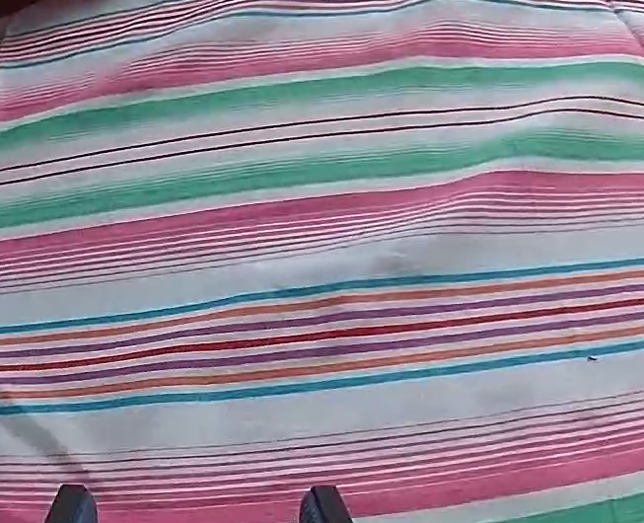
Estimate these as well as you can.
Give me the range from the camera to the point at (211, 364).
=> Close to 175 millimeters.
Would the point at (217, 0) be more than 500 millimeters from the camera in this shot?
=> no
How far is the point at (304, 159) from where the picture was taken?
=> About 219 millimeters from the camera.
